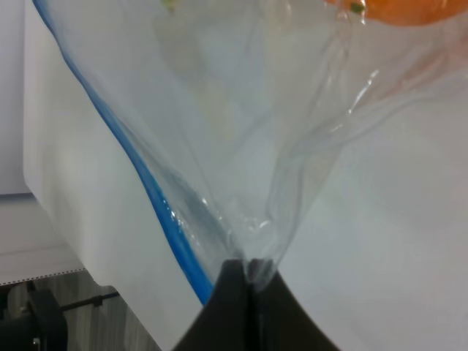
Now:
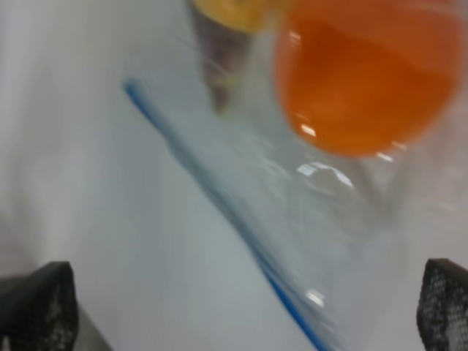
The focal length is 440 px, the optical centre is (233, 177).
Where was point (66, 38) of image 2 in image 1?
[81, 19]
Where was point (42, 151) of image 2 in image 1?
[66, 138]
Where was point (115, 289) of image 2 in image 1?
[141, 270]
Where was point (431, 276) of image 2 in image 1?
on the gripper
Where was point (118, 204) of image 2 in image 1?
[140, 183]
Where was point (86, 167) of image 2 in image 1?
[108, 149]
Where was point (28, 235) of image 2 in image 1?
[59, 223]
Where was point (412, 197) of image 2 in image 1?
[453, 135]
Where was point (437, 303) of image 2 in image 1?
on the gripper
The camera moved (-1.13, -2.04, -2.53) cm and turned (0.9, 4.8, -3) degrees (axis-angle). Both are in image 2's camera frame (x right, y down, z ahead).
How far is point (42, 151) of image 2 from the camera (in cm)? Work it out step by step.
Match in image 1: (66, 138)
Lens distortion: small
With the camera's turn undone = (66, 138) rotated by (-0.9, -4.8, 3) degrees = (25, 134)
Parallax in x = 25 - 42 = -17 px
Pixels from centre = 25 - 233 = -208 px
Depth = (focal length * move right - pixels from centre * move ahead) / parallax = (440 * (-1.13) - (-208) * (-2.53)) / (-17) = (-497.2 - 526.24) / (-17) = -1023.44 / (-17) = 60.2 cm
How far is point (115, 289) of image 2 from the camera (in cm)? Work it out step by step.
Match in image 1: (141, 270)
Lens distortion: small
With the camera's turn undone = (141, 270) rotated by (-0.9, -4.8, 3) degrees = (96, 273)
Parallax in x = 96 - 115 = -19 px
Pixels from centre = 96 - 233 = -137 px
Depth = (focal length * move right - pixels from centre * move ahead) / parallax = (440 * (-1.13) - (-137) * (-2.53)) / (-19) = (-497.2 - 346.61) / (-19) = -843.81 / (-19) = 44.4 cm
